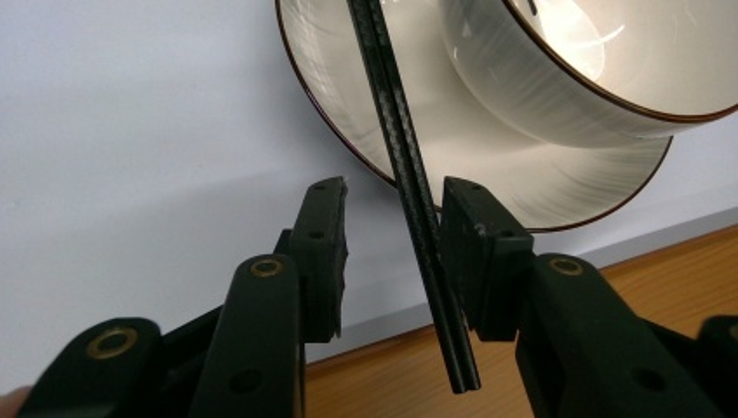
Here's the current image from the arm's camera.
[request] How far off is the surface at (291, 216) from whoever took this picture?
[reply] 14.3 cm
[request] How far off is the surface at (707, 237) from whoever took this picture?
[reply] 17.4 cm
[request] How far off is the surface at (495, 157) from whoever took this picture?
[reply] 16.5 cm
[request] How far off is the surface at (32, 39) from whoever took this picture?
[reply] 13.5 cm
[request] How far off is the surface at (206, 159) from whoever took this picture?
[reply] 14.0 cm
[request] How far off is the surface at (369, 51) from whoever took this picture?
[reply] 11.5 cm
